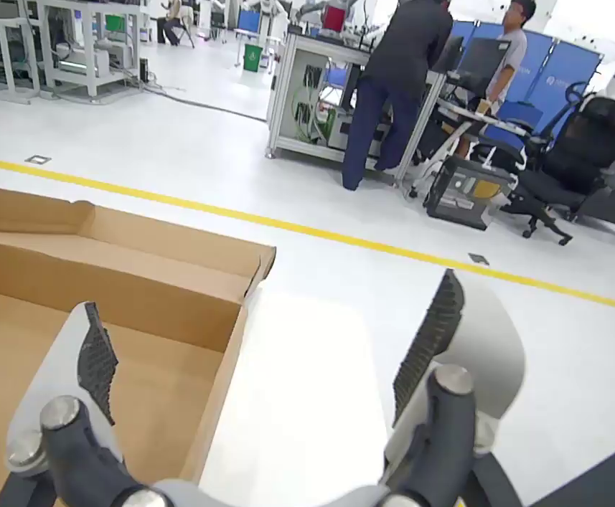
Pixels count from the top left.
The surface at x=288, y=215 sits 2.28 m from the camera.
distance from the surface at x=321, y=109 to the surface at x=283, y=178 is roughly 0.87 m
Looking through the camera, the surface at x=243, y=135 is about 3.36 m away.
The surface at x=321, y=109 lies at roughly 3.16 m from the camera.
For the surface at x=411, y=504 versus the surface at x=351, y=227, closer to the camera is the surface at x=411, y=504.
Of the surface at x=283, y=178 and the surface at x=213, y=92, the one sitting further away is the surface at x=213, y=92.
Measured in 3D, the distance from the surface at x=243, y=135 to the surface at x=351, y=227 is 1.67 m.
